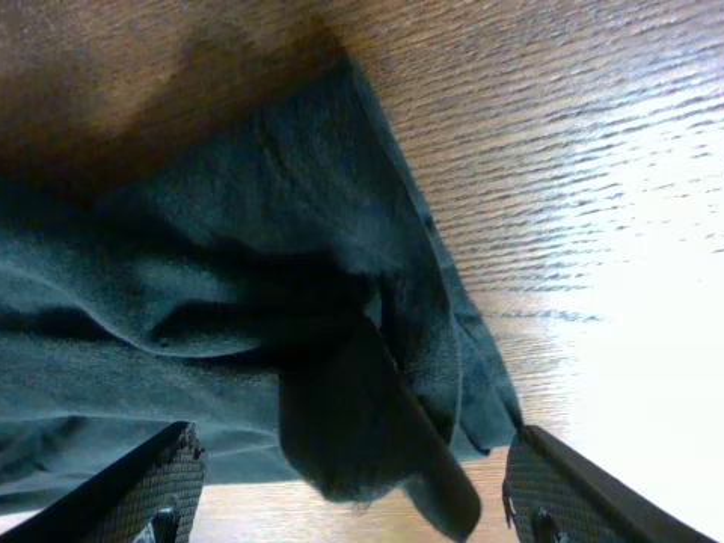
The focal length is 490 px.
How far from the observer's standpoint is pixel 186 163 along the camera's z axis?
0.415 ft

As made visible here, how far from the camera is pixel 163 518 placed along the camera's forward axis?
0.080m

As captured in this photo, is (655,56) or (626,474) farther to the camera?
(626,474)

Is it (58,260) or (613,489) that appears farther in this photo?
(58,260)

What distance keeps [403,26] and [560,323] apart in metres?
0.099

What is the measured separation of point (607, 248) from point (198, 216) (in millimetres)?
112

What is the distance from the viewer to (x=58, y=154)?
135 mm

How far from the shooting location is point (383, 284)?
139 mm

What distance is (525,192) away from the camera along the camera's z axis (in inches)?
5.00

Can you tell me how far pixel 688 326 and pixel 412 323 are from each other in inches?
3.31

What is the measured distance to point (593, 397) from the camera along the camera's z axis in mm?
172

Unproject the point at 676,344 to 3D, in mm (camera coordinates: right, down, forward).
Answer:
(98, 23, 153)

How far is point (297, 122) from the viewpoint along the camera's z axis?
11.6cm

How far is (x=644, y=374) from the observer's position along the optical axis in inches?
6.39

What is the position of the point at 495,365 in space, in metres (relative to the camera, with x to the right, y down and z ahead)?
(0.044, 0.031, 0.164)

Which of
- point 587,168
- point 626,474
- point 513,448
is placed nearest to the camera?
point 513,448

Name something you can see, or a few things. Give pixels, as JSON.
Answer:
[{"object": "shirt", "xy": [373, 408]}]

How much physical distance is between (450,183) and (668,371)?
0.330 feet
